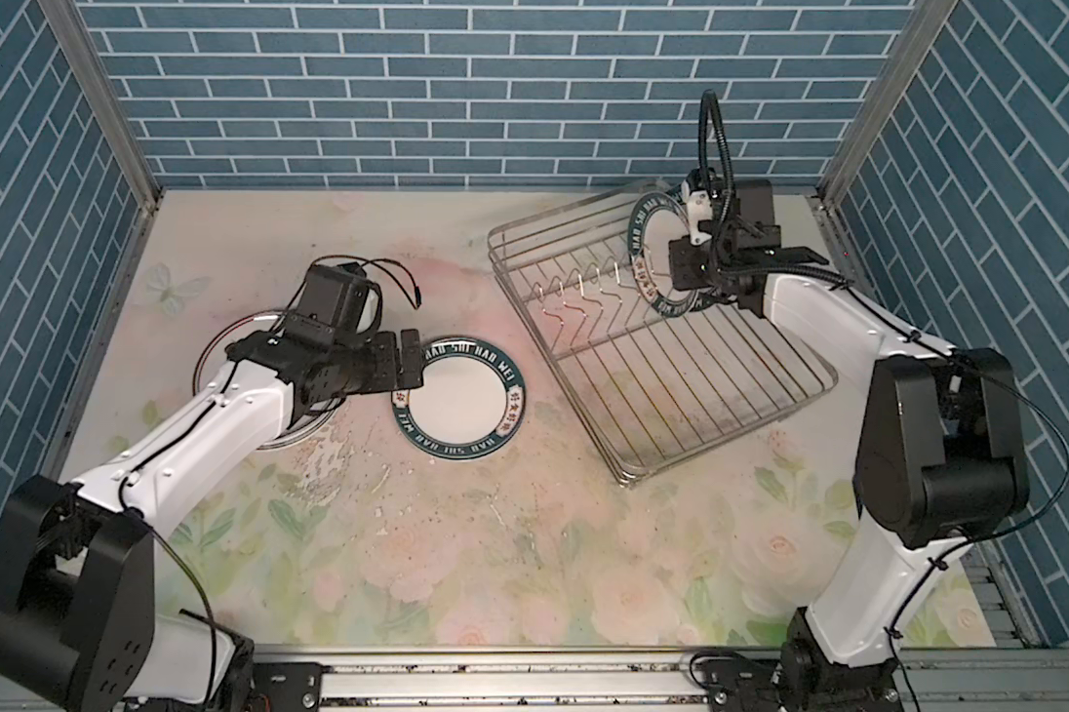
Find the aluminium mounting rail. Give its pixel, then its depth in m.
(963, 699), 0.768 m
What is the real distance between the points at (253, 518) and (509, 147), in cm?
68.3
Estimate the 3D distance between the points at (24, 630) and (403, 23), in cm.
83.1
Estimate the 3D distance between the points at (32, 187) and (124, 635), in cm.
70.2
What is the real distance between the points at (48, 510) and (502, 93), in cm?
85.8
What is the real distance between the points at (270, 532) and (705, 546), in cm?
52.5
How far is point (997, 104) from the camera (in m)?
0.894
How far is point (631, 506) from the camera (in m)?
0.889
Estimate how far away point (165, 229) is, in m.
1.194
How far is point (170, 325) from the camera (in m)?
1.073
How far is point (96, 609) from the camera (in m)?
0.418
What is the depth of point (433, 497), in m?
0.898
